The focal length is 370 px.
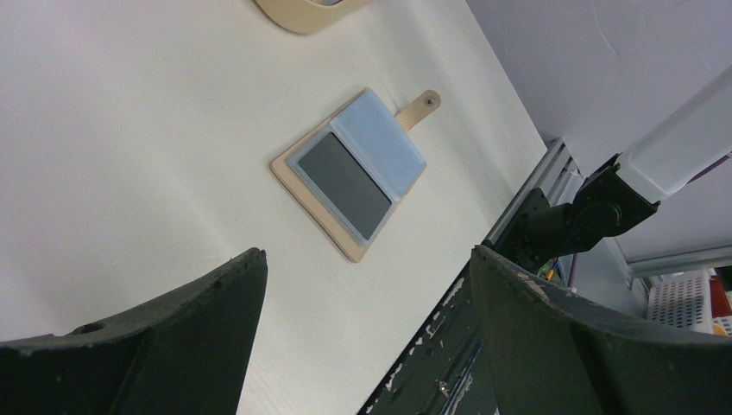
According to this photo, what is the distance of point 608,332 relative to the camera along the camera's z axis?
66 millimetres

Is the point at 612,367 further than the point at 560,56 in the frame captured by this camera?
No

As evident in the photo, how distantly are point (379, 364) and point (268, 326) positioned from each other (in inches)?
3.85

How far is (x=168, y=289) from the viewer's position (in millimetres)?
214

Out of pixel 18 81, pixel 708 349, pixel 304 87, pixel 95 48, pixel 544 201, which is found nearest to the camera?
pixel 708 349

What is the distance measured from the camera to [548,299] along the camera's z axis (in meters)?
0.089

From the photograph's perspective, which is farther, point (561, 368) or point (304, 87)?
point (304, 87)

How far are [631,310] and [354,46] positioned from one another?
2.136 feet

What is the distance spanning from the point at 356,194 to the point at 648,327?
25.8cm

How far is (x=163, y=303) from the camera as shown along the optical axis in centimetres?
9.0

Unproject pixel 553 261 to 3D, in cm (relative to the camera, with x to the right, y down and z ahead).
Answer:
(25.4, 7.4, 52.0)

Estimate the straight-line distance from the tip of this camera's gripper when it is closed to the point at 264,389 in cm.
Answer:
14.1

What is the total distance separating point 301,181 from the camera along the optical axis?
0.950 feet

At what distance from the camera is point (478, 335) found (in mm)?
375

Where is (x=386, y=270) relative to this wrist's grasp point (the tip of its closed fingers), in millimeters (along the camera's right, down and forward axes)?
(14, 35, 175)

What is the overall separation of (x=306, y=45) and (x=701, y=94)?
1.183ft

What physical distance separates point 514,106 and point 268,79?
1.446 feet

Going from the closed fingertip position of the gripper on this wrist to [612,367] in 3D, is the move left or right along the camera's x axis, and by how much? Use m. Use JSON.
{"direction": "right", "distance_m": 0.041}

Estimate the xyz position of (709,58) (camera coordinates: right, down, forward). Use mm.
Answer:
(490, -218, 537)

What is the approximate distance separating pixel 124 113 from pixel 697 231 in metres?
0.847

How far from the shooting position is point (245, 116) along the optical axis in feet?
0.921

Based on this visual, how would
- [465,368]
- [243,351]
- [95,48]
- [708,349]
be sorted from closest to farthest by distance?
1. [708,349]
2. [243,351]
3. [95,48]
4. [465,368]

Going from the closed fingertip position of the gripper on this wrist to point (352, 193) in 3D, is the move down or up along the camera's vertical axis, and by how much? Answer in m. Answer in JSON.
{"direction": "up", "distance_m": 0.032}

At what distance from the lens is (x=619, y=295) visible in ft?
2.115

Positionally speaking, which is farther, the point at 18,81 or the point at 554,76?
the point at 554,76

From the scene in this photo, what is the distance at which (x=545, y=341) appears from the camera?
0.274 ft

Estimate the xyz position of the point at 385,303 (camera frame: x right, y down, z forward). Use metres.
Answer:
(0.011, 0.079, 0.313)
